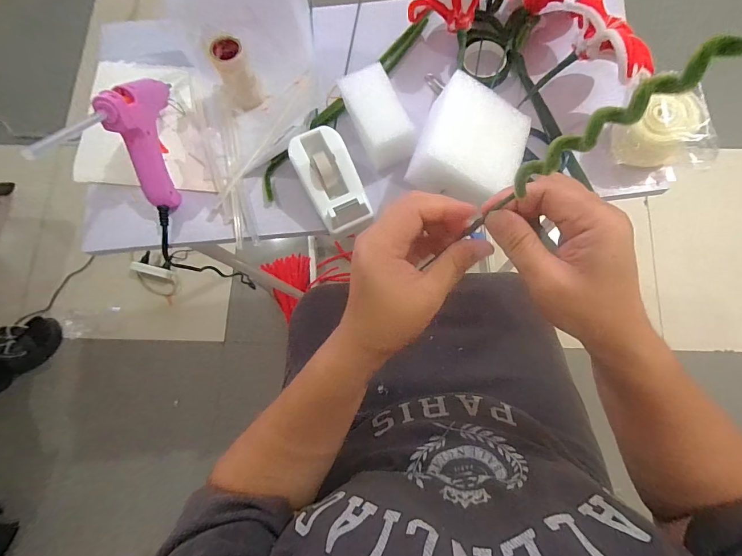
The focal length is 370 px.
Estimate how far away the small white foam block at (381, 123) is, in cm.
37.8
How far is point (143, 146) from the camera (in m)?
0.34
